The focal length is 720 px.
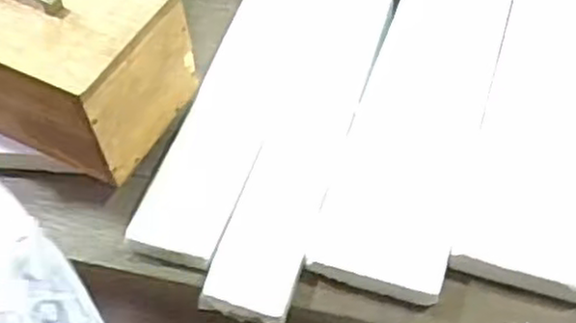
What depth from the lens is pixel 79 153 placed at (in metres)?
0.821

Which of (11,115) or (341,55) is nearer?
(11,115)

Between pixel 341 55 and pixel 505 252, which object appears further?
pixel 341 55

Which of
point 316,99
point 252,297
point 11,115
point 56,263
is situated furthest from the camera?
point 316,99

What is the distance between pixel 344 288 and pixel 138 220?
250mm

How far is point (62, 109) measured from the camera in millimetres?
767

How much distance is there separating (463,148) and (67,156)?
18.70 inches

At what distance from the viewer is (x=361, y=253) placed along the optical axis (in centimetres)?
79.9

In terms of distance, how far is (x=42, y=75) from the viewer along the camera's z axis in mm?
748

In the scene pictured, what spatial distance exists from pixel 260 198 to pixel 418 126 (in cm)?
22.5

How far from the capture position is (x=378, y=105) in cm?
93.3

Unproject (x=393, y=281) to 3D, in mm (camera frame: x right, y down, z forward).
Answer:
(114, 129, 777)

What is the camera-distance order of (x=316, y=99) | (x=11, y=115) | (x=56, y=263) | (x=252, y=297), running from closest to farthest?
(x=56, y=263), (x=252, y=297), (x=11, y=115), (x=316, y=99)

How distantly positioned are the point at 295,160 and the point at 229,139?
90mm

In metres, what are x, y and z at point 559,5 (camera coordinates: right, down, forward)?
(0.393, -0.226, 1.026)

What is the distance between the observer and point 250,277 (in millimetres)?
789

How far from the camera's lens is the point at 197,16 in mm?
1078

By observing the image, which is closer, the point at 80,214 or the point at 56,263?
the point at 56,263

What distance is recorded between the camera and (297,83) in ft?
3.144

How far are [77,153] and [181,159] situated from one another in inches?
5.06

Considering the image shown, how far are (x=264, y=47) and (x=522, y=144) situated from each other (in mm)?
369

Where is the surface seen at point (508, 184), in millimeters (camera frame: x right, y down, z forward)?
(262, 28, 846)

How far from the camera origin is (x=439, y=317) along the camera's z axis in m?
0.781
